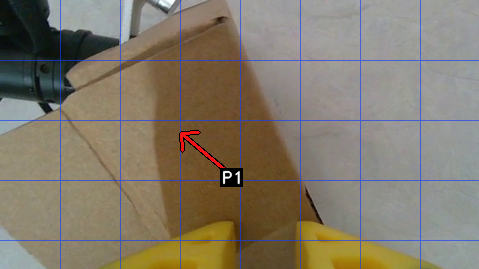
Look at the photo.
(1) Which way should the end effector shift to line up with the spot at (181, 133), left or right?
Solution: Left.
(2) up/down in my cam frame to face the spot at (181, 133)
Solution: Up.
